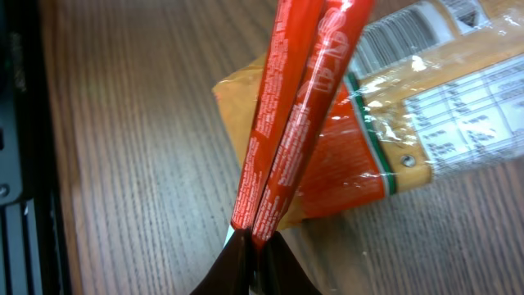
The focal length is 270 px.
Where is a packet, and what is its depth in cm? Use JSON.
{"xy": [424, 124], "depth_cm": 11.4}
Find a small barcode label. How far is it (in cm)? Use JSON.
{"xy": [399, 36], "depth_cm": 12.1}
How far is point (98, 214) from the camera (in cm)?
19.5
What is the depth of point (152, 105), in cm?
18.9
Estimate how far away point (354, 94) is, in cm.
12.2
